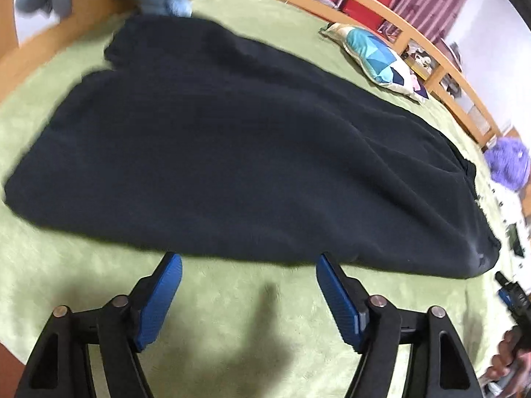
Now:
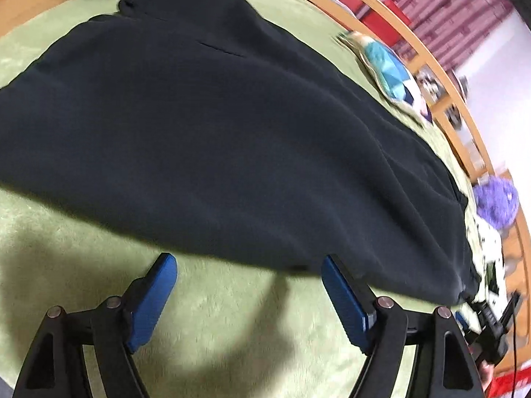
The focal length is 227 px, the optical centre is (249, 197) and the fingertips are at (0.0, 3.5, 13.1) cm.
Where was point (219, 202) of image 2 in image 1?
[219, 216]
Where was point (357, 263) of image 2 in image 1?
[356, 251]
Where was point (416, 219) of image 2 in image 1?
[416, 201]
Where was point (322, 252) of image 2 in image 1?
[318, 247]
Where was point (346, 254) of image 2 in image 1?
[342, 245]
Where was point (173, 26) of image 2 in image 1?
[159, 67]
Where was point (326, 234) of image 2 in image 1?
[321, 230]
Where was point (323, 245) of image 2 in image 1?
[318, 239]
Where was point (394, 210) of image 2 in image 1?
[390, 196]
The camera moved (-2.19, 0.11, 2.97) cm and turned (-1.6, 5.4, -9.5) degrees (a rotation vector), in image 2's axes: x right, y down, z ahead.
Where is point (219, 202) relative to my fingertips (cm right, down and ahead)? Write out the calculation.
In image 1: (219, 216)
Lens distortion: small
Without the rotation = (219, 216) rotated by (1.6, -5.4, 9.5) degrees = (195, 203)
Shift in x = 195 - 219 = -24 px
Pixels from centre = 195 - 249 = -54 px
Depth = (focal length * move right - pixels from centre * move ahead) / shift = (227 * (-2.19) - (-54) * 2.97) / (-24) = (-497.13 - (-160.38)) / (-24) = -336.75 / (-24) = 14.0 cm
Right of the camera = (x - centre x) * depth / focal length = (219 - 249) * 14.0 / 227 = -1.9 cm
Down from the camera = (y - centre y) * depth / focal length = (202 - 197) * 14.0 / 227 = 0.3 cm
From the fingertips = (right, down, depth) - fingertips = (-1.9, 0.3, 14.0) - (0.0, 3.5, 13.1) = (-1.9, -3.2, 0.9) cm
Between the fingers? no
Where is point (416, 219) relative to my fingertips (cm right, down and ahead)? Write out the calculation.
In image 1: (416, 201)
Lens distortion: too large to triangulate
Estimated depth: about 23.1 cm
Right of the camera: about 21.4 cm
Down from the camera: about 2.9 cm
From the fingertips = (right, down, depth) - fingertips = (21.4, 2.9, 23.1) - (0.0, 3.5, 13.1) = (21.4, -0.6, 10.0) cm
Between the fingers? no
